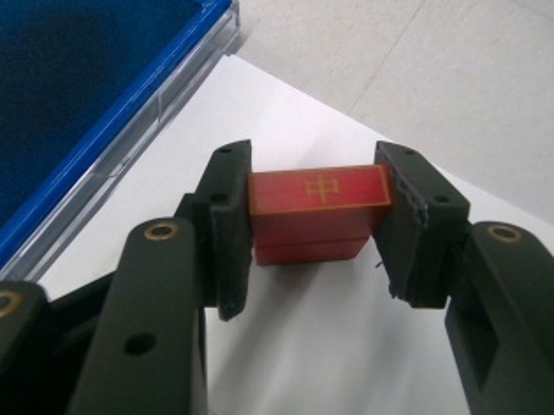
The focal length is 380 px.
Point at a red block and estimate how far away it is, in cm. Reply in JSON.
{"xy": [319, 206], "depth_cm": 9.5}
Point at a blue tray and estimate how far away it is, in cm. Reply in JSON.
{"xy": [36, 81], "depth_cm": 12.9}
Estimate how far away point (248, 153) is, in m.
0.107
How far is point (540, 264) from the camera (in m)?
0.069
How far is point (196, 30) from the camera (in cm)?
13.8
